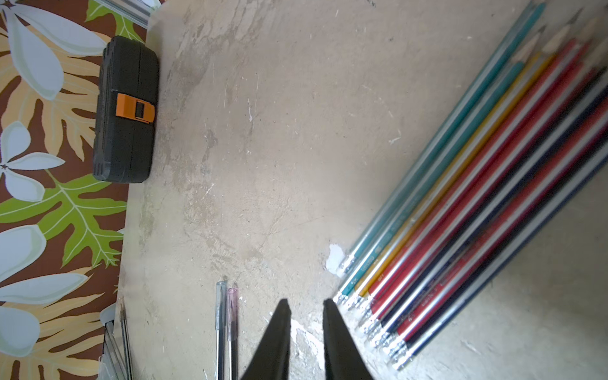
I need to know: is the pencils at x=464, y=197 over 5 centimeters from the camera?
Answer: Yes
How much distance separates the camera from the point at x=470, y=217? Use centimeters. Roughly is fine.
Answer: The depth is 11 centimeters.
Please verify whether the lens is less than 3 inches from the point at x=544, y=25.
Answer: No
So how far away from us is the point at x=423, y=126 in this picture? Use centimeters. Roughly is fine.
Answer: Somewhere near 13 centimeters.
